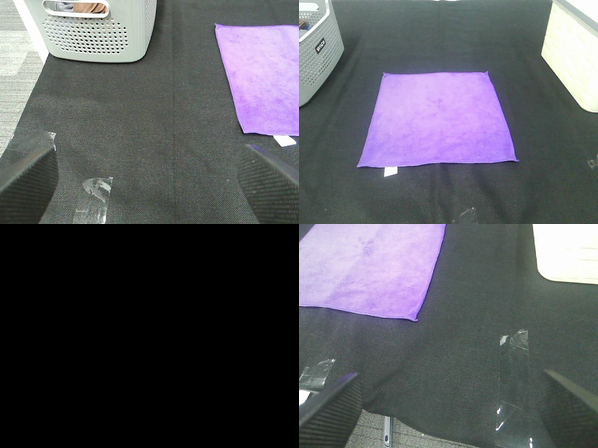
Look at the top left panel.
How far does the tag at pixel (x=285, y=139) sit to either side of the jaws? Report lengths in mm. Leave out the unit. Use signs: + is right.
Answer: 221
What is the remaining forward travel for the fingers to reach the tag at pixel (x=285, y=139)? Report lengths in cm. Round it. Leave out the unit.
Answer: 22
